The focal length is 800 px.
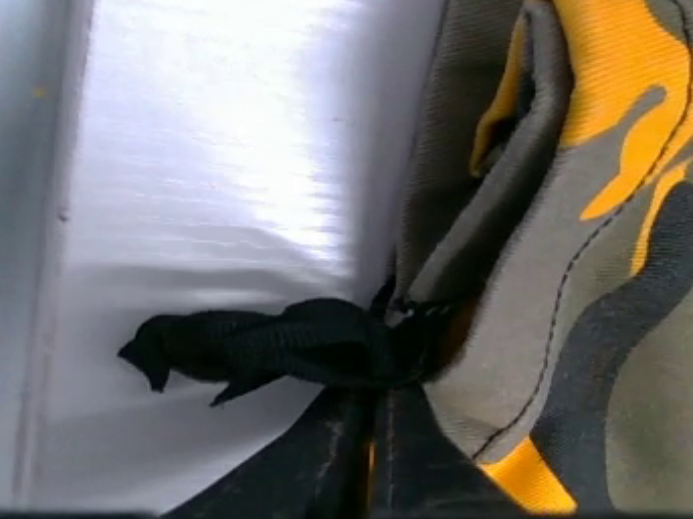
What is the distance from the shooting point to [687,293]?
15.8 centimetres

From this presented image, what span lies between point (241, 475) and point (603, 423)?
0.097 m

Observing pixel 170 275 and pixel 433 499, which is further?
pixel 170 275

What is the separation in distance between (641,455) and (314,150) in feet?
0.338

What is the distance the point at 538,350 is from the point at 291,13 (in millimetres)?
69

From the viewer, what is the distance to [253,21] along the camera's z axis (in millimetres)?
119

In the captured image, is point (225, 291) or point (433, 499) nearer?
point (433, 499)

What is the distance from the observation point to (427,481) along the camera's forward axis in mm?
89

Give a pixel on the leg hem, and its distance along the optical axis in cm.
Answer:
[580, 69], 10.6 cm

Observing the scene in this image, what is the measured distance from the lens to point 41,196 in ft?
0.412

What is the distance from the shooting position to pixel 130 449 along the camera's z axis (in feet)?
0.449

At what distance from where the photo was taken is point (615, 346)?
15.7cm

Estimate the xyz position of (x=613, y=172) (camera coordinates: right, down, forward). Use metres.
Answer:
(0.040, -0.013, 0.118)

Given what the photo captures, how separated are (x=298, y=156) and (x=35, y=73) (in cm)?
4.0

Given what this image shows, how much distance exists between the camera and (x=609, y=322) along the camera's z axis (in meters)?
0.154

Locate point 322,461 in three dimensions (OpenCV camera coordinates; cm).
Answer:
(-0.3, 2.5, 9.6)

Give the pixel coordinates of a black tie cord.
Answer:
(257,348)

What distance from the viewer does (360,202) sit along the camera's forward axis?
0.135 m

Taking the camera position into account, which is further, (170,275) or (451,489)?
(170,275)
